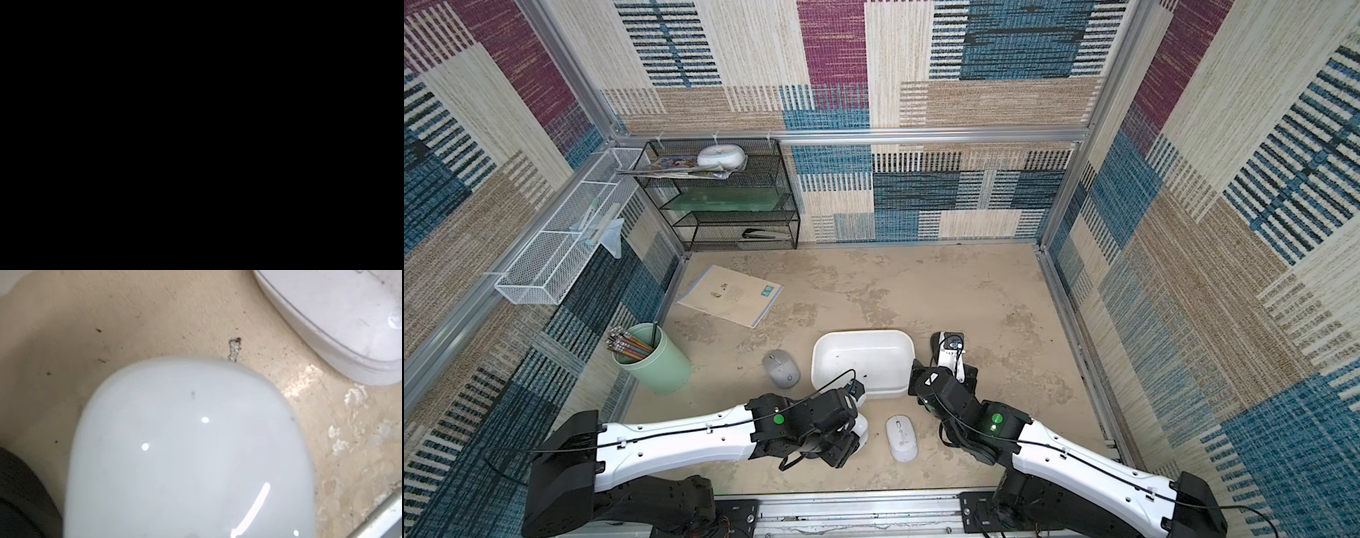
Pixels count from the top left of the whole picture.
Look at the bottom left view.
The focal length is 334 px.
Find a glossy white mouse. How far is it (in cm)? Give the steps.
Pixel: (187, 499)
Edge pixels: (63, 520), (315, 520)
Span in pixels = 315 - 63 = 252 px
Physical span ≈ 5.9 cm
Distance from the camera = focal length × physical span / span in pixels = 334 × 5.9 / 252 = 7.8 cm
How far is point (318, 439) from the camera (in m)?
0.165
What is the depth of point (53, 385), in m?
0.148
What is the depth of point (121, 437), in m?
0.078
